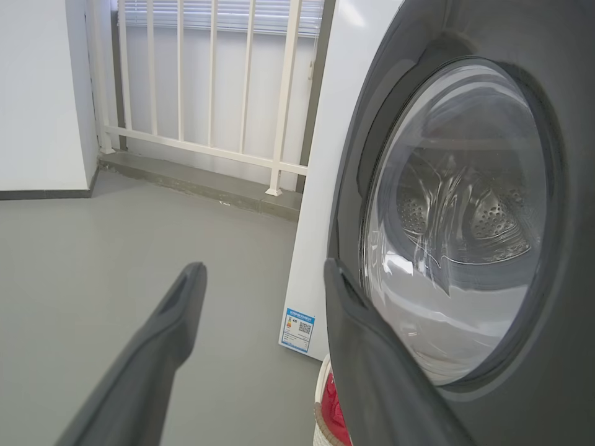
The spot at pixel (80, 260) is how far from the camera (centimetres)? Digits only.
89.4

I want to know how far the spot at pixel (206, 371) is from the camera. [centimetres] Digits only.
63.0

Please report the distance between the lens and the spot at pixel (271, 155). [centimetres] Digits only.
129.7

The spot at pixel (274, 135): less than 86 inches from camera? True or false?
True.

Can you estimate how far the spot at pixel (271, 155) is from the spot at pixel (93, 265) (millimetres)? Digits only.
775

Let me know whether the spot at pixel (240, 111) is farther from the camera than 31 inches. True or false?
True.

